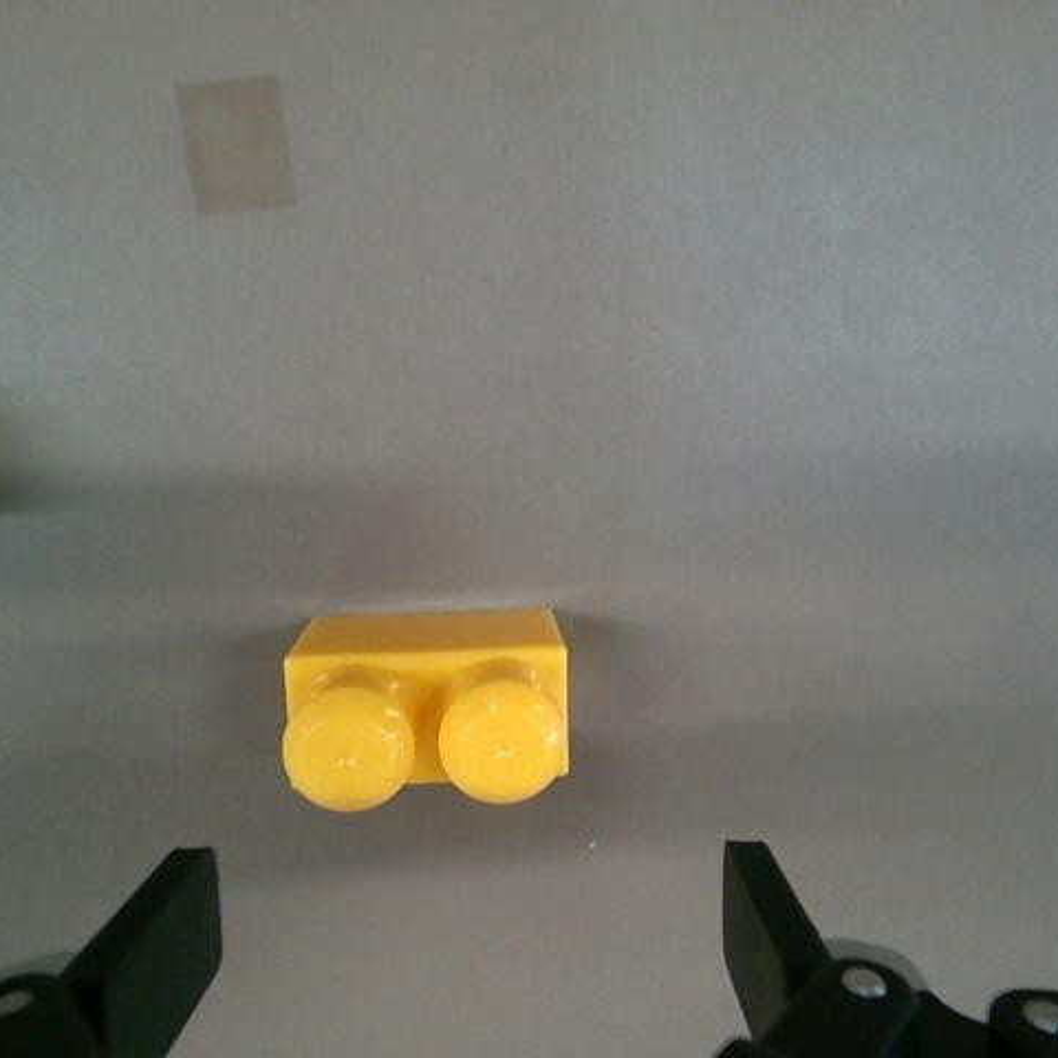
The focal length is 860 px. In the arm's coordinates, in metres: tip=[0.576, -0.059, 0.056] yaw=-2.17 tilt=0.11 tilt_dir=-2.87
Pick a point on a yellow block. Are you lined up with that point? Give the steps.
Yellow block: at (402, 699)
Spot straight below the gripper: (469, 732)
Offset right in the picture: about -0.015 m
Offset up in the picture: about 0.024 m
Picture right, in the arm's axes = (cos(yaw), sin(yaw)) = (cos(-2.17), sin(-2.17)) = (-0.564, -0.826)
Picture up, in the arm's axes = (-sin(yaw), cos(yaw)) = (0.826, -0.564)
Move = offset right * picture right + offset up * picture up = -0.015 * (-0.564, -0.826) + 0.024 * (0.826, -0.564) = (0.028, -0.001) m
Target = tip + move = (0.576, -0.059) + (0.028, -0.001) = (0.604, -0.060) m
Distance to move = sqrt(0.028^2 + (-0.001)^2) = 0.028 m
Lined up (within 0.02 m)? 0.028 >= 0.02, so no
